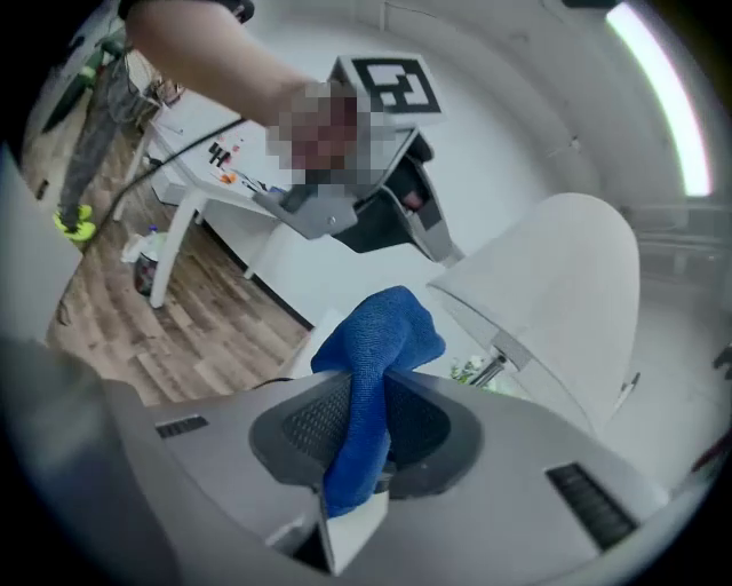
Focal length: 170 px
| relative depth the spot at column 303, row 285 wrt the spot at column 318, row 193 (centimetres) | 147 |
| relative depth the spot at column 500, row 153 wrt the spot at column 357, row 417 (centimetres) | 108 |
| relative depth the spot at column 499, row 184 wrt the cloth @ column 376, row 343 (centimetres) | 113 |
